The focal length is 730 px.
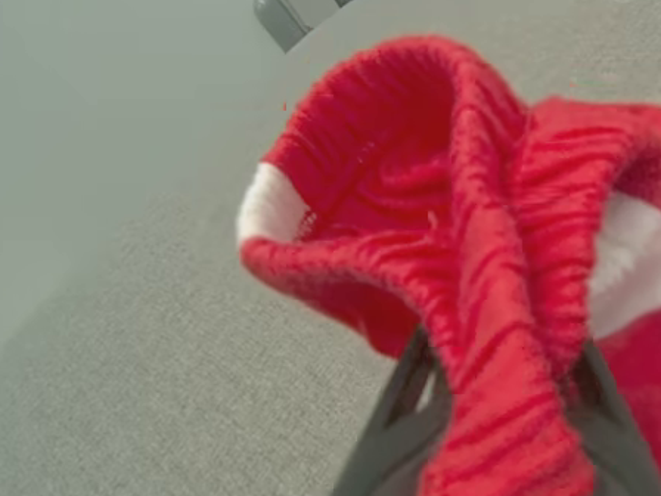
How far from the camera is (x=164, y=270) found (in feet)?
1.331

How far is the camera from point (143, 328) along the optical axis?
37.5 cm

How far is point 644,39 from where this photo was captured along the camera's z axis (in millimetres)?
306

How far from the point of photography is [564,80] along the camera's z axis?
0.310 m

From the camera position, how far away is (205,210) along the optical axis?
0.430m

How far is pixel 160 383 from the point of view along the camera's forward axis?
1.089 feet

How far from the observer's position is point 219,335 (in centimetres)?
32.8

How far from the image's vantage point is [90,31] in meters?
0.969

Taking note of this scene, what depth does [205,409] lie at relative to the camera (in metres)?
0.298
